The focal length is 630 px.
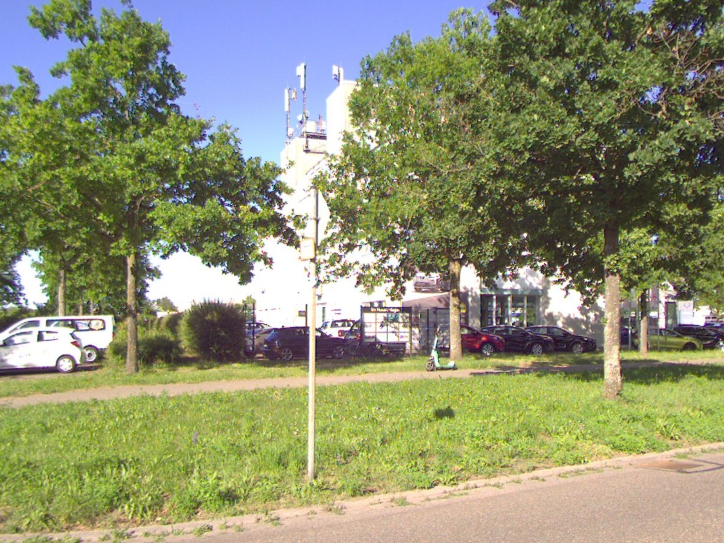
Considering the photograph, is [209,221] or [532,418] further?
[209,221]

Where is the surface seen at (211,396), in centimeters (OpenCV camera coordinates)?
(-283, 224, 1163)

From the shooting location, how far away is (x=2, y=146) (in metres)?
16.9

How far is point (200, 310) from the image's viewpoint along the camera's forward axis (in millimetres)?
21262

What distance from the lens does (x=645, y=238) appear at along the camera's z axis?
29959mm

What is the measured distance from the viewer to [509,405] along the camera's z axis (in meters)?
10.9

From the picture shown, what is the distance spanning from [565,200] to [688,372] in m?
7.53

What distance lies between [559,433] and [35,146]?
1240cm

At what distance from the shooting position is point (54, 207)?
15.8 m

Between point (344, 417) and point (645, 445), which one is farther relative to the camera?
point (344, 417)

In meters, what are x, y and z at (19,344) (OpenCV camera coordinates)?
(-11.13, 2.28, 19.87)

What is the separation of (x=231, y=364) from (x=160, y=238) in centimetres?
495

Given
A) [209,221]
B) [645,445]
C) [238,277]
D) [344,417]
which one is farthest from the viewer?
[238,277]

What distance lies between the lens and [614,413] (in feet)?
31.1

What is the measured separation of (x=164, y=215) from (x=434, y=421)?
7485 millimetres

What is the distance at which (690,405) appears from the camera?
10.4m

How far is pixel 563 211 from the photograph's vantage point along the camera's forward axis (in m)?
13.2

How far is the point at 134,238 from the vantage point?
15.7 meters

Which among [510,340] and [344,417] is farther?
[510,340]

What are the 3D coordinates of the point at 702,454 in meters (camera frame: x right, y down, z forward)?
(4.07, 2.12, 7.74)

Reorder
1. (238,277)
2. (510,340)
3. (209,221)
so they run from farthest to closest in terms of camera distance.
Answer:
(510,340), (238,277), (209,221)

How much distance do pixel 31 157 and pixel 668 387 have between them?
51.0 ft

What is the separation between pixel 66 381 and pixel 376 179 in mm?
11763
